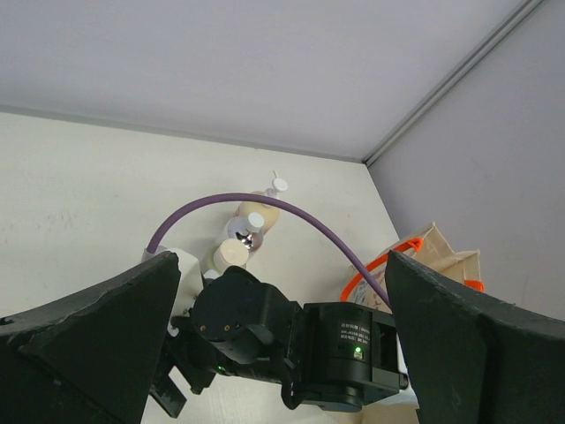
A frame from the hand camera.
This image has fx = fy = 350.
Which sits further from the lens, the point at column 320, row 67 or the point at column 405, row 331? -> point at column 320, row 67
Check: the point at column 369, row 330 nearer than 10 centimeters to camera? -> No
Is it more than 3 centimeters from the camera to the point at column 507, row 373? -> Yes
Which of the point at column 459, row 150 and the point at column 547, row 261 is at the greater distance from the camera? -> point at column 459, row 150
What's the camera's distance to the point at column 470, row 26 (centimetres)? Number only. -> 79
Next, the distance between the point at column 369, row 330 and the point at column 405, row 331. Answer in centimetres. Number only. -> 18
What is the direct line distance between the point at column 507, row 373 and the point at column 470, row 26 (centimetres)? Number only. -> 94
